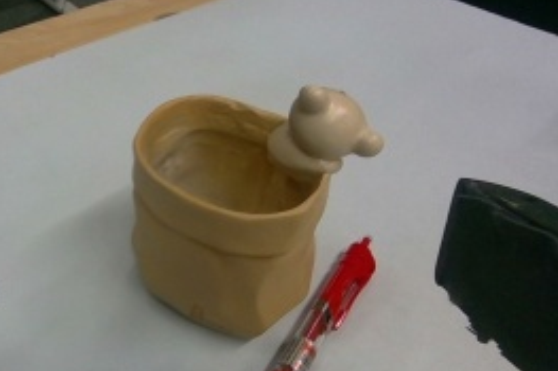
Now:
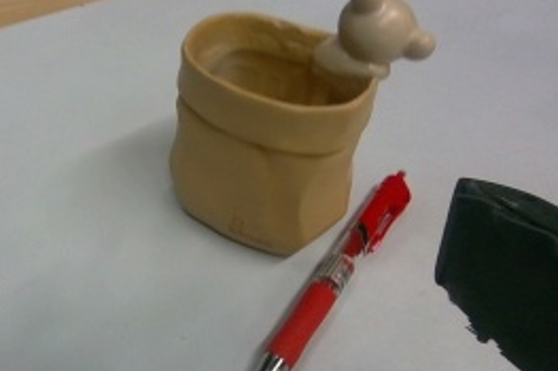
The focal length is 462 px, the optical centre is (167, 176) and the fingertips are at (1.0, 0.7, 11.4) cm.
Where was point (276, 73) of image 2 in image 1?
[236, 149]
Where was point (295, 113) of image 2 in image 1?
[244, 221]
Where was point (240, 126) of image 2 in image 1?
[191, 228]
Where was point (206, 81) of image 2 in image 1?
[156, 184]
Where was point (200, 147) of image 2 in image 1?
[156, 240]
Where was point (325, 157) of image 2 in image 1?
[278, 257]
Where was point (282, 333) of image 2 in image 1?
out of view
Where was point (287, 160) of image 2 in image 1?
[240, 260]
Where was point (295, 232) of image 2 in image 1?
[255, 320]
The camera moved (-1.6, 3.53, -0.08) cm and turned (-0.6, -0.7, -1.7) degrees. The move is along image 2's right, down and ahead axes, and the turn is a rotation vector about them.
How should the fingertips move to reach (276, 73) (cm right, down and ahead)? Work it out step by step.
Match in image 1: (236, 149)
Lens distortion: small
Without the rotation = (236, 149) rotated by (0.6, 0.7, 1.7) degrees = (243, 146)
Parallax in y = 146 - 73 = 73 px
Pixels from centre = 146 - 176 = -30 px
Depth = (focal length · move down - pixels from centre · move ahead) / parallax = (462 · 3.53 - (-30) · (-0.08)) / 73 = (1630.86 - 2.4) / 73 = 1628.46 / 73 = 22.3 cm
Right of the camera = (x - centre x) · depth / focal length = (276 - 167) · 22.3 / 462 = 5.3 cm
Down from the camera = (y - centre y) · depth / focal length = (73 - 176) · 22.3 / 462 = -5.0 cm
Offset = (right, down, depth) - fingertips = (5.3, -5.0, 22.3) - (1.0, 0.7, 11.4) = (4.3, -5.7, 10.9) cm
If I closed now, would that point be between the fingertips? no
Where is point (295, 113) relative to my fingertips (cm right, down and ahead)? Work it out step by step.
Match in image 1: (244, 221)
Lens distortion: small
Without the rotation = (244, 221) rotated by (0.6, 0.7, 1.7) degrees = (248, 219)
Parallax in y = 219 - 113 = 106 px
Pixels from centre = 219 - 176 = 43 px
Depth = (focal length · move down - pixels from centre · move ahead) / parallax = (462 · 3.53 - 43 · (-0.08)) / 106 = (1630.86 - (-3.44)) / 106 = 1634.3 / 106 = 15.4 cm
Right of the camera = (x - centre x) · depth / focal length = (295 - 167) · 15.4 / 462 = 4.3 cm
Down from the camera = (y - centre y) · depth / focal length = (113 - 176) · 15.4 / 462 = -2.1 cm
Offset = (right, down, depth) - fingertips = (4.3, -2.1, 15.4) - (1.0, 0.7, 11.4) = (3.3, -2.8, 4.0) cm
If I closed now, would that point be between the fingertips? no
